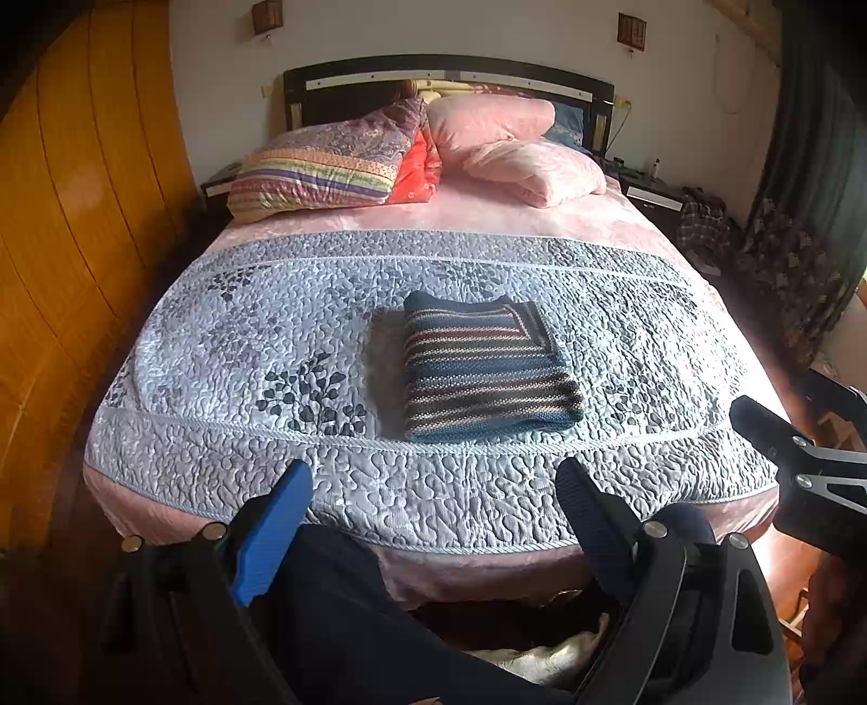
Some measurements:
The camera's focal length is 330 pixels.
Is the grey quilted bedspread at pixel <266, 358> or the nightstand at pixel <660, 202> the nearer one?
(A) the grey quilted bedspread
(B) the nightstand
(A)
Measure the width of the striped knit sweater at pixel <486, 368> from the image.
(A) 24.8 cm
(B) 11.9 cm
(A)
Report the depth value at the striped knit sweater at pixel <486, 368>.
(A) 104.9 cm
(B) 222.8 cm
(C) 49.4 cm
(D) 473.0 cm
(C)
